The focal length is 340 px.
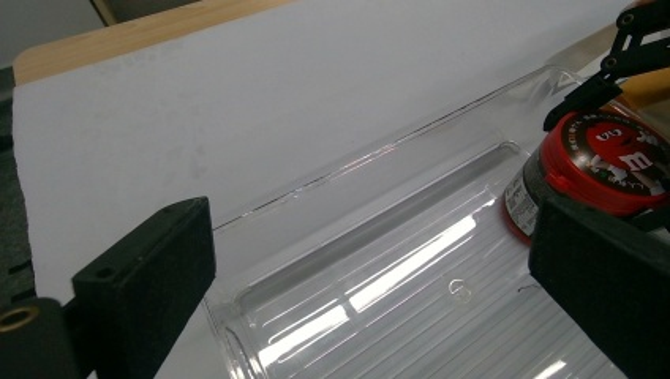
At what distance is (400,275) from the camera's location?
0.22 metres

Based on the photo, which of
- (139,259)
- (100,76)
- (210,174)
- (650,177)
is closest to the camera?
(139,259)

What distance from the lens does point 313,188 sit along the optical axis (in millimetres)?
261

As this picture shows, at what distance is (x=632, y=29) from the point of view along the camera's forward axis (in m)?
0.18

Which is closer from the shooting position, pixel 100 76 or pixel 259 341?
pixel 259 341

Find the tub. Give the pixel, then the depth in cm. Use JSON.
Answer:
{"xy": [601, 158], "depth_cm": 17.8}

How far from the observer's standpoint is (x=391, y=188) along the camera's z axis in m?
0.26

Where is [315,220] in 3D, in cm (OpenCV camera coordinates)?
(-1.4, 2.2, 24.6)

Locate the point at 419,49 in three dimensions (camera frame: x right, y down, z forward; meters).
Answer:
(0.088, -0.147, 0.357)

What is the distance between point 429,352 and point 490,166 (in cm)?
15.3

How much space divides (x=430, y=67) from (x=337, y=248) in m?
0.22

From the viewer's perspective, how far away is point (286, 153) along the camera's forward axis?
280mm

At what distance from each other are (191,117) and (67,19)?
1.23 metres

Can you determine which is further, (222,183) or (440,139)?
(440,139)

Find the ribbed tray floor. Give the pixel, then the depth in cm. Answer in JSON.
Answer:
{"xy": [380, 269], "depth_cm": 22.6}

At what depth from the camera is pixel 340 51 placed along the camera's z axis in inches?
13.94

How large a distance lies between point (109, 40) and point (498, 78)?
425 millimetres

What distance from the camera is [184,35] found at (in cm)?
39.2

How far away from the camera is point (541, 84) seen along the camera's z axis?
329 millimetres
